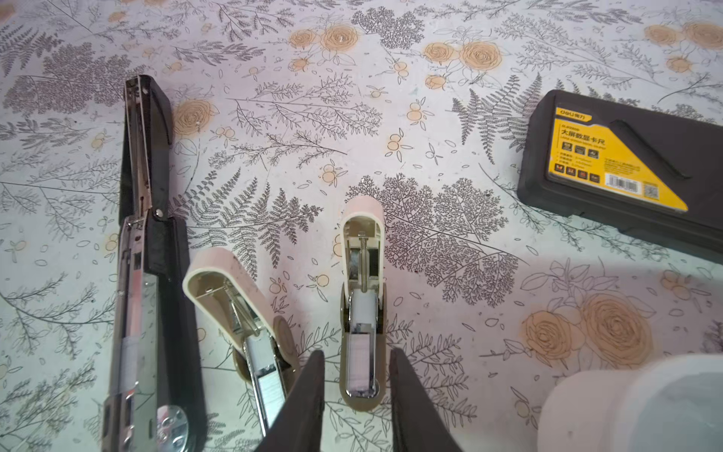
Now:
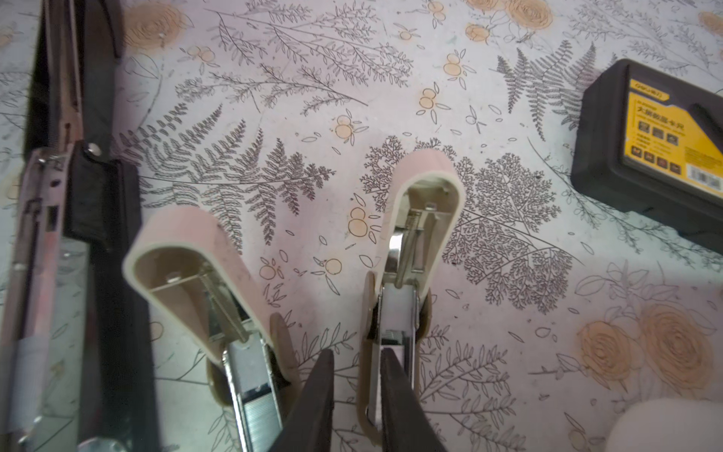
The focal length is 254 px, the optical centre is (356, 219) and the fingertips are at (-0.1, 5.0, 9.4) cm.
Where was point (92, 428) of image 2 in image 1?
[164, 399]
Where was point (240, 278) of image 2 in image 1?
[249, 290]
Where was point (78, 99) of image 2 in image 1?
[148, 179]
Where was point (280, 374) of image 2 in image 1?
[282, 358]
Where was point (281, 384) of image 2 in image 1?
[284, 366]
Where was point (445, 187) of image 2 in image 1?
[373, 220]
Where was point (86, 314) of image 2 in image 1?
[157, 324]
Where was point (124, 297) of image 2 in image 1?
[180, 313]
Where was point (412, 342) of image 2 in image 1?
[375, 332]
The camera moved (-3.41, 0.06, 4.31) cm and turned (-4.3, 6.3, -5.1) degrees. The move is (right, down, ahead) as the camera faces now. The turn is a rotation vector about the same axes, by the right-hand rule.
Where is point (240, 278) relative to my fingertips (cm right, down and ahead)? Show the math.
Same point in image 1: (249, 290)
Lens distortion: small
Without the rotation = (249, 290) rotated by (4.3, -6.3, 5.1) degrees = (211, 262)
Disparity in x = 211 - 240 = -29 px
Pixels from centre = 211 - 356 = -145 px
Depth = (focal length · move right - pixels from centre · move ahead) / disparity = (254 · (-3.41) - (-145) · 4.31) / (-29) = (-866.14 - (-624.95)) / (-29) = -241.19 / (-29) = 8.3 cm
Right of the camera = (x - centre x) · depth / focal length = (240 - 356) · 8.3 / 254 = -3.8 cm
Down from the camera = (y - centre y) · depth / focal length = (278 - 219) · 8.3 / 254 = 1.9 cm
Offset = (right, down, depth) - fingertips = (-3.8, 1.9, 8.3) - (-0.1, 5.0, 9.4) = (-3.7, -3.1, -1.1) cm
Between the fingers? no
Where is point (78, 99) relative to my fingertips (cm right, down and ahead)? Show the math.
Same point in image 1: (148, 179)
Lens distortion: small, but non-square pixels can throw off triangulation
Depth ≈ 12.4 cm
Right of the camera ≈ -13.7 cm
Down from the camera ≈ -5.5 cm
Offset = (right, down, depth) - fingertips = (-13.7, -5.5, 12.4) - (-0.1, 5.0, 9.4) = (-13.6, -10.5, 3.0) cm
Between the fingers? no
